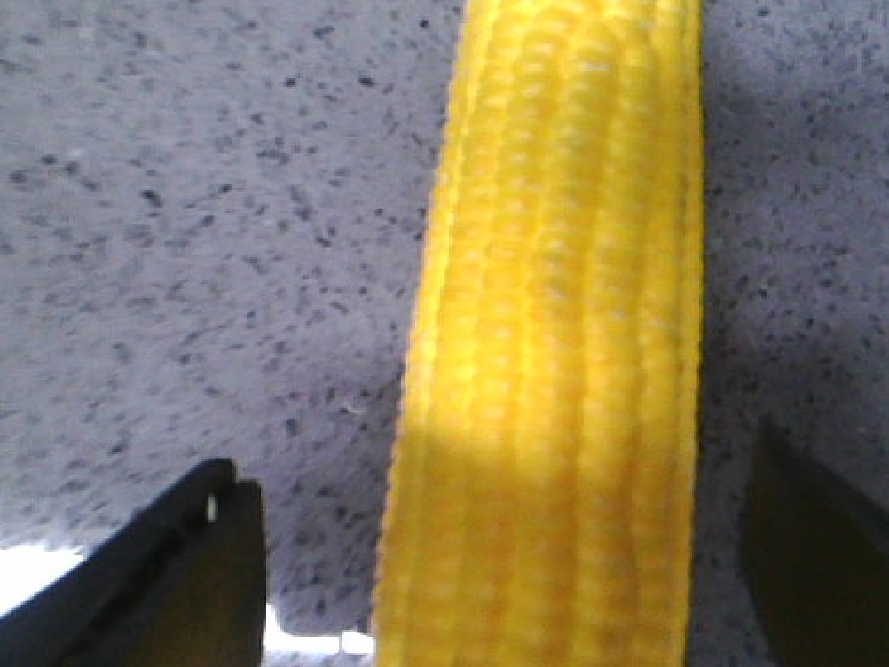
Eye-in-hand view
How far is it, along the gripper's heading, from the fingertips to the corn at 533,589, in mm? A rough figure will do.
6
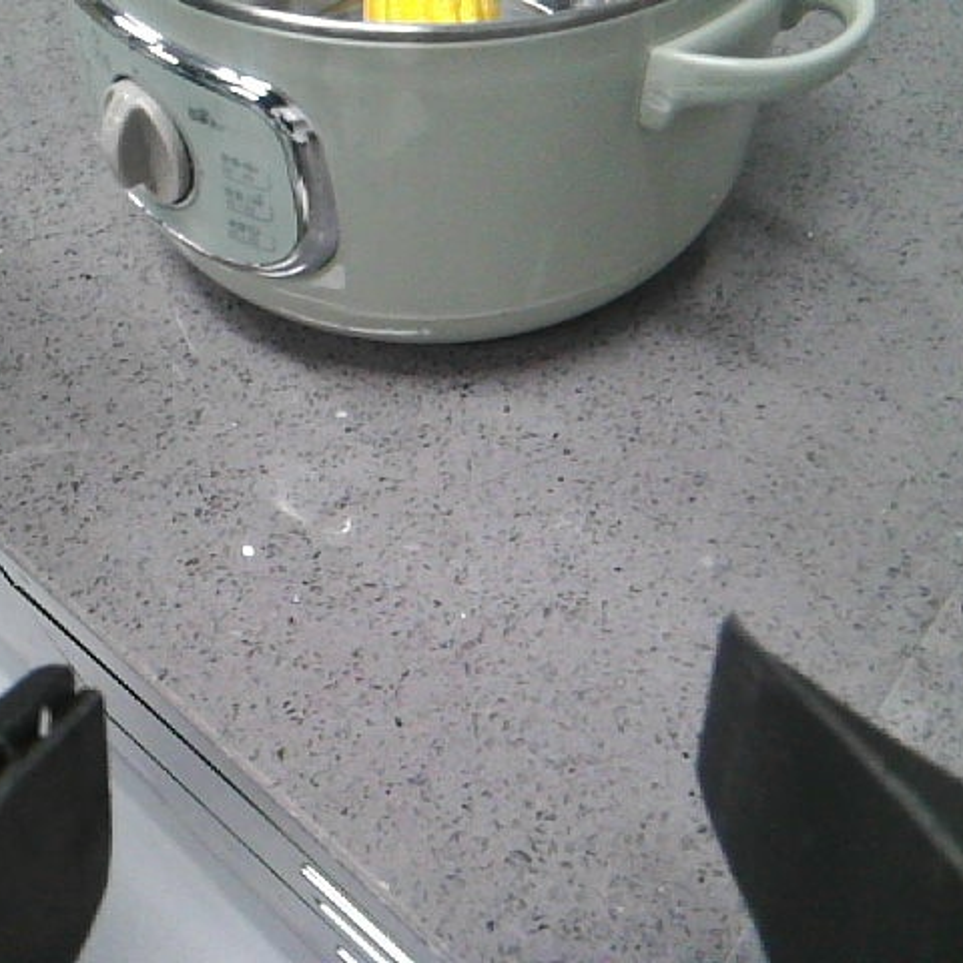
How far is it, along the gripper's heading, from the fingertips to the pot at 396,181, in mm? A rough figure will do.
195
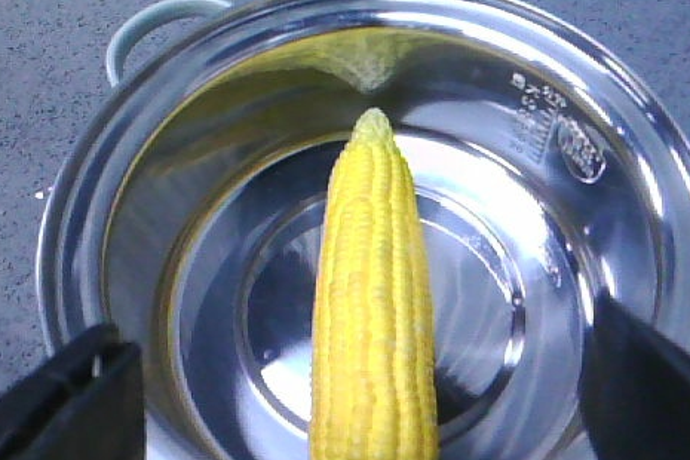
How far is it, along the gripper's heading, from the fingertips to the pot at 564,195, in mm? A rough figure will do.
204
